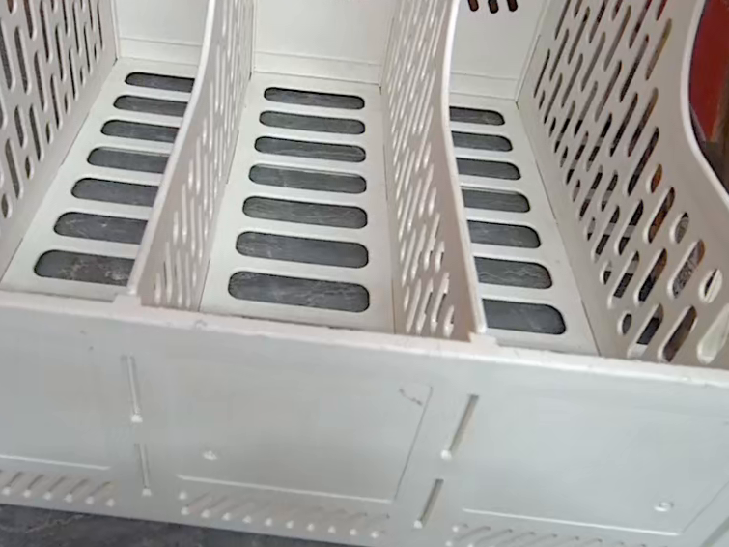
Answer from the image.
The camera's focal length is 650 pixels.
For the point at (649, 319) and the point at (161, 335), whose distance to the camera is larger? Answer in a sentence.
Comparing the point at (649, 319) with the point at (161, 335), the object at greater depth is the point at (649, 319).
How much distance separates the camera from the point at (494, 402)? No need to be exact. Answer in a sentence.
The photo places the point at (494, 402) at a depth of 6 inches.
the point at (537, 187) or the point at (712, 355) nearer to camera
Answer in a sentence.
Between the point at (537, 187) and the point at (712, 355), the one that comes first in depth is the point at (712, 355).
What is the distance between the camera and the point at (470, 189)? No need to be exact. Answer in a sentence.
The range from the camera to the point at (470, 189) is 13 inches.
What's the distance to the point at (118, 97) from the camera position? No need to be exact. Answer in a sentence.
The point at (118, 97) is at a depth of 13 inches.
